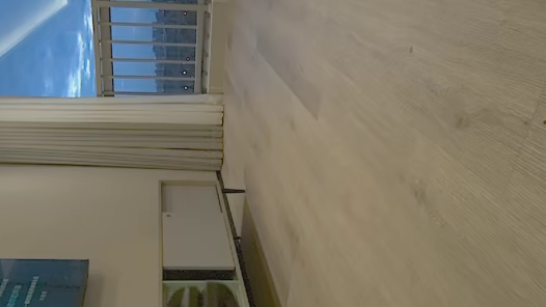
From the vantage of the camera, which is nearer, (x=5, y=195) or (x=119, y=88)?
(x=5, y=195)

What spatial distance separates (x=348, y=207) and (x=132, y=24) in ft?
10.702

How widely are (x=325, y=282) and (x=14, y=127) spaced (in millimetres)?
3098

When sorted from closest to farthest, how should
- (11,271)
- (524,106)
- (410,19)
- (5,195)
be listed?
(524,106), (410,19), (11,271), (5,195)

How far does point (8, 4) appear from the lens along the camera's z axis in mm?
4102

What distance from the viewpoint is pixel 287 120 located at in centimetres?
213.6

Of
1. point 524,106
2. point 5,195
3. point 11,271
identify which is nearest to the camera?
point 524,106

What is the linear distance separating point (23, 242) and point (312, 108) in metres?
2.020

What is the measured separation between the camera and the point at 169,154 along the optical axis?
3881mm

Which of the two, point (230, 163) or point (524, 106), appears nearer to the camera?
point (524, 106)

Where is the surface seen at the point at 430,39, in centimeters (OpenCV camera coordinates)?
(29.5, -21.1, 107.1)

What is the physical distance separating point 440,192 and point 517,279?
0.245 metres

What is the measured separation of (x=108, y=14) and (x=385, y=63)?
3.406 meters

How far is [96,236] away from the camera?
2.938 meters

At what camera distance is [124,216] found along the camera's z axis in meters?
3.176

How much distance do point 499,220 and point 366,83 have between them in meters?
0.613

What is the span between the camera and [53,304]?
87.01 inches

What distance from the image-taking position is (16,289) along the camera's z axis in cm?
228.9

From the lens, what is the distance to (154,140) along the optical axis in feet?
12.663

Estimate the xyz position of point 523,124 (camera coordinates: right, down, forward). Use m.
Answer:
(0.350, -0.036, 0.796)

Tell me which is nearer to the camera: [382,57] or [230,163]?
[382,57]

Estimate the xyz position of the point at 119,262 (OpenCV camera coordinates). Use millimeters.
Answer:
(-834, 602, 2705)

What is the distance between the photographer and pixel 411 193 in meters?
1.100
